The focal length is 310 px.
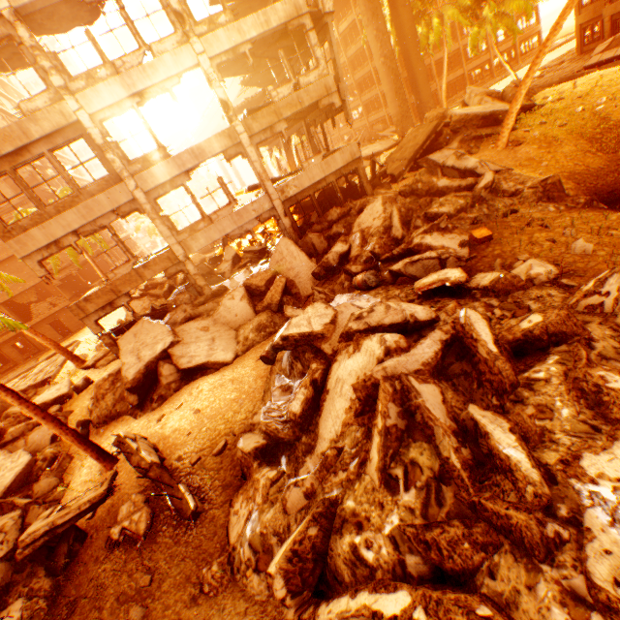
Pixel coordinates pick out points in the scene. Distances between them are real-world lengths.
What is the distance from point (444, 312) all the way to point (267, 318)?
716 cm

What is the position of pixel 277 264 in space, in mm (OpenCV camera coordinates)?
(-1457, -2022, 13914)

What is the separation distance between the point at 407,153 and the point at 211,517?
1808 cm

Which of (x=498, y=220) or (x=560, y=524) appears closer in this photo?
(x=560, y=524)

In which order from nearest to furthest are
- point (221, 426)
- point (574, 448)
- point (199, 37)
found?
point (574, 448) < point (221, 426) < point (199, 37)

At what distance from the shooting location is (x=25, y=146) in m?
11.1

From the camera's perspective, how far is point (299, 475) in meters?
6.07

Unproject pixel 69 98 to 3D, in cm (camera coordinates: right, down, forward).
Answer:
(-852, -749, 1098)

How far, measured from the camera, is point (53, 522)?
24.3 feet

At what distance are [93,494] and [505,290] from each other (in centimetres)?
1102

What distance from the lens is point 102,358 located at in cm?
1766

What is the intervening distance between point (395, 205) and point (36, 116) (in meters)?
13.1

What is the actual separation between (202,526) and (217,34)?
16377 mm

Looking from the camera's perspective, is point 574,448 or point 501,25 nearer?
point 574,448

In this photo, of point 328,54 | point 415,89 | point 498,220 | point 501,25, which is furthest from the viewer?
point 328,54

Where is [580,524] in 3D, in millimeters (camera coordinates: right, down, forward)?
(2651, 2101, 3035)

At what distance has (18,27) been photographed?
10.1 metres

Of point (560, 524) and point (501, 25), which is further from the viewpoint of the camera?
point (501, 25)

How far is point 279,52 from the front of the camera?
1315 cm

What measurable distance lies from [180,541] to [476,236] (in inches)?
417

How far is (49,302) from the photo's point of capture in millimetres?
31656

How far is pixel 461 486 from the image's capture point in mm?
3891

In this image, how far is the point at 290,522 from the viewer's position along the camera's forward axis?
207 inches
